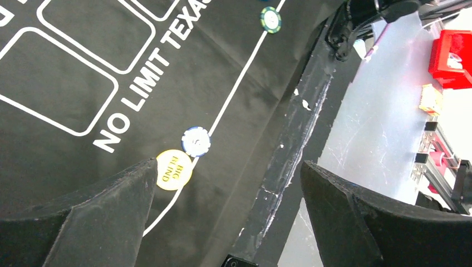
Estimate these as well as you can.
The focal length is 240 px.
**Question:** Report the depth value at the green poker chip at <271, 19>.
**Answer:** approximately 374 mm

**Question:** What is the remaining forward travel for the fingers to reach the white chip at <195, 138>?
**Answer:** approximately 117 mm

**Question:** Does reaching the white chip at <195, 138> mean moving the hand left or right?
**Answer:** left

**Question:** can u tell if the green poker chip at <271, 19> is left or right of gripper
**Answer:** right

